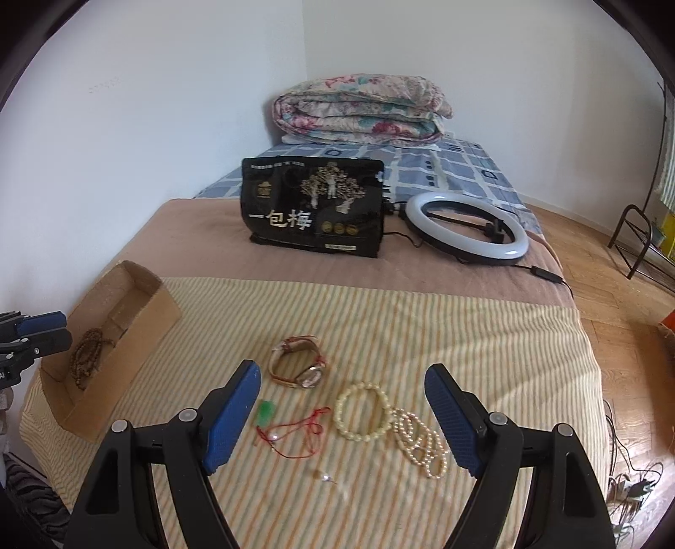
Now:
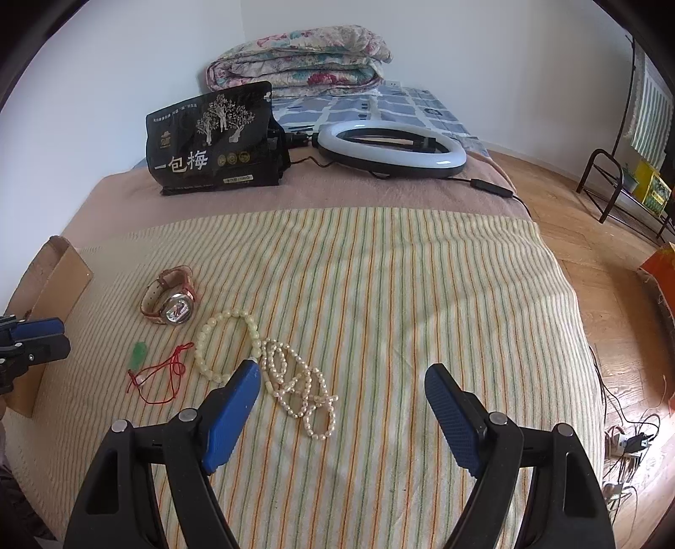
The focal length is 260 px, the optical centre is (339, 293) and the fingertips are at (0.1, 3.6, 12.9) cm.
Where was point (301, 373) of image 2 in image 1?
[423, 434]
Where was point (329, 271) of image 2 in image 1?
[439, 355]
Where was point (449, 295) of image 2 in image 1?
[517, 376]
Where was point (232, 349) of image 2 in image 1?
[366, 415]
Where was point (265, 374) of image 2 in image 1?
[397, 435]
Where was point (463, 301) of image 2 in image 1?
[526, 381]
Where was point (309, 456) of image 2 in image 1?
[426, 491]
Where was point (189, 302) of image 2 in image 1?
[321, 372]
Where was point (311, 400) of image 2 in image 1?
[431, 453]
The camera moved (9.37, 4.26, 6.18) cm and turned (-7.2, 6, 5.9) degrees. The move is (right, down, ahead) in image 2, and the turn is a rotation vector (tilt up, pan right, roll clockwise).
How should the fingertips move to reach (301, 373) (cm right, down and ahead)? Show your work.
In image 1: (423, 434)
Lens distortion: too large to triangulate
Estimated depth ≈ 17.2 cm
Right of the camera ≈ -2.6 cm
Down from the camera ≈ 5.5 cm
Offset = (right, down, depth) - fingertips = (-2.6, 5.5, 17.2) - (0.1, 3.6, 12.9) = (-2.7, 1.9, 4.3) cm
Would the fingertips close on that exact spot? no
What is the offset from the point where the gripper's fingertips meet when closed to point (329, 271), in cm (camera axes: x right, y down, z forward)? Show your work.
In image 1: (439, 355)
Lens distortion: too large to triangulate
Estimated depth ≈ 22.3 cm
Right of the camera = (x - centre x) * depth / focal length = (329 - 339) * 22.3 / 260 = -0.9 cm
Down from the camera = (y - centre y) * depth / focal length = (271 - 293) * 22.3 / 260 = -1.9 cm
Offset = (right, down, depth) - fingertips = (-0.9, -1.9, 22.3) - (0.1, 3.6, 12.9) = (-1.0, -5.5, 9.4) cm
Would the fingertips close on that exact spot? no
